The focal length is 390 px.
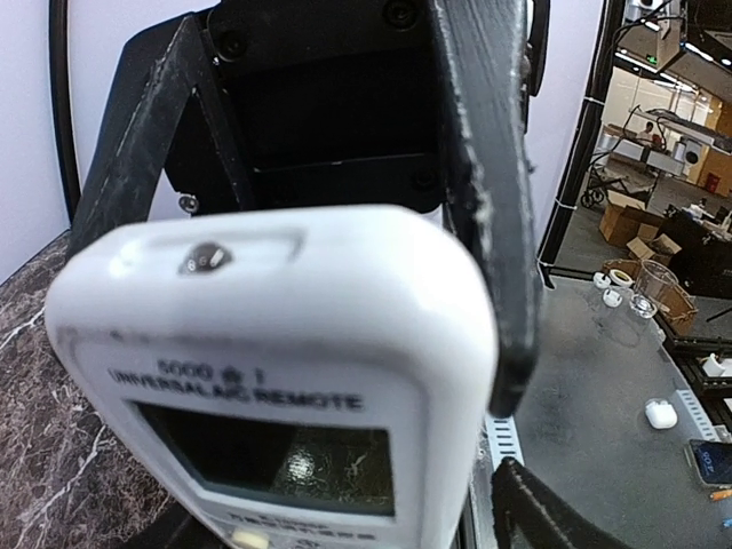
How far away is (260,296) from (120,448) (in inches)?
16.54

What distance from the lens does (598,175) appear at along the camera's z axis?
3.68 metres

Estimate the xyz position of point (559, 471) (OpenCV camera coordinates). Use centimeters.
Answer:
(22.6, 21.7, 35.9)

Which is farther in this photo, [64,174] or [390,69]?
[64,174]

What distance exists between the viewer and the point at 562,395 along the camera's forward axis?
46.0 cm

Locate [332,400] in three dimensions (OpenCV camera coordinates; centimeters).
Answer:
(-0.2, 1.0, 3.0)

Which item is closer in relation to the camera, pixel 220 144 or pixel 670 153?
pixel 220 144

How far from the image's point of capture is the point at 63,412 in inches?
13.51

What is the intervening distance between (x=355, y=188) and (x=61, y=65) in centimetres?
85.0

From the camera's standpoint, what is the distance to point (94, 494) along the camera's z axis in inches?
10.90

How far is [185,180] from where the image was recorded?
0.09 m

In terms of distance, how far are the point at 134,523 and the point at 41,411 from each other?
0.623 ft

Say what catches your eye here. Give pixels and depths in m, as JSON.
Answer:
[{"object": "white remote control", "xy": [286, 343], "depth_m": 0.028}]

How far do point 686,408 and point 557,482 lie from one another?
311 millimetres

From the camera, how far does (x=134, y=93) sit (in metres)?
0.06

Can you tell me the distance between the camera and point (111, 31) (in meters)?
0.55

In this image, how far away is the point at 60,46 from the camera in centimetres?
53.3

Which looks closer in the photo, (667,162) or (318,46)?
(318,46)
